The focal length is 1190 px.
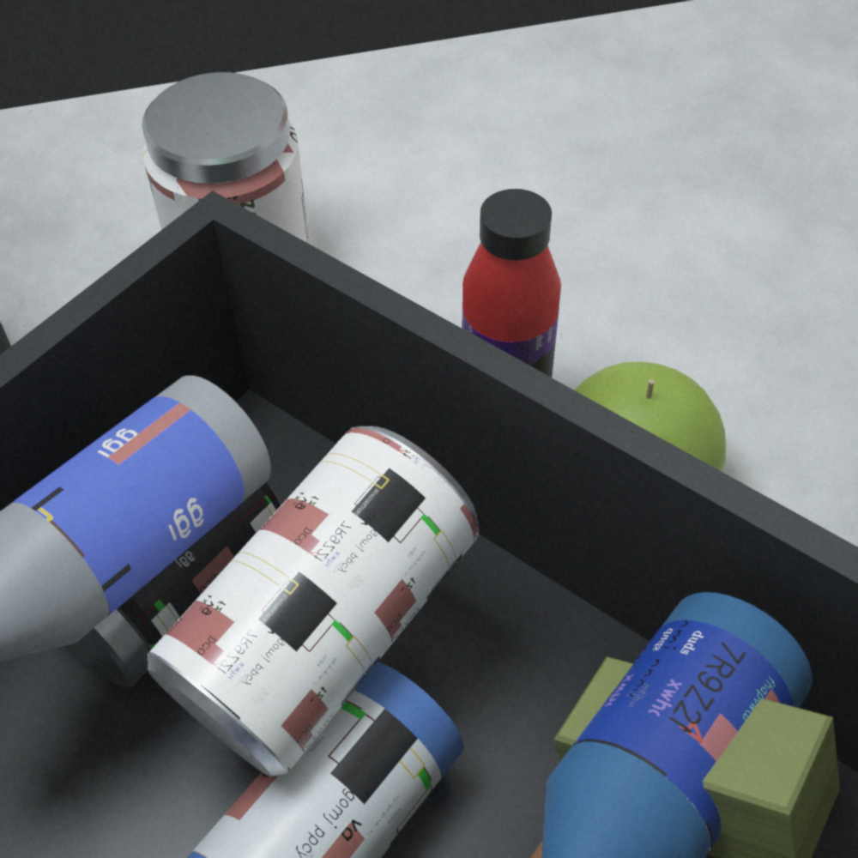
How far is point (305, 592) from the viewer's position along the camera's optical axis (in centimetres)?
41.6

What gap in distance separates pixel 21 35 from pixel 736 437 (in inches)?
75.92

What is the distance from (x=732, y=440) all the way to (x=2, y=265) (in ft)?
1.36

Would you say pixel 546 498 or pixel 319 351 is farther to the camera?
pixel 319 351

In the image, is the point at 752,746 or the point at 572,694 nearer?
the point at 752,746

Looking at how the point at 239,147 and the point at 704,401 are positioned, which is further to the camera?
the point at 239,147

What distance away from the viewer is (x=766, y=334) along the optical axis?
25.11 inches

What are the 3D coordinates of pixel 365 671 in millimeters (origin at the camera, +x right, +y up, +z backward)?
(-23, -88, -435)

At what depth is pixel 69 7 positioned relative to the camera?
2204mm

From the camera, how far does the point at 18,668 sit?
521 millimetres

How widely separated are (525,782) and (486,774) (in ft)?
0.05

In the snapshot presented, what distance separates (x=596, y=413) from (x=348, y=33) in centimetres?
183.9

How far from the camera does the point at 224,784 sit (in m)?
0.49

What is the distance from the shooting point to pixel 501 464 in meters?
0.51

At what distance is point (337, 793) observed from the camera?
1.410 feet

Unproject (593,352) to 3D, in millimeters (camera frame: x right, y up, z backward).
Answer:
(87, 41, -632)

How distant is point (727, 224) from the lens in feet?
2.26
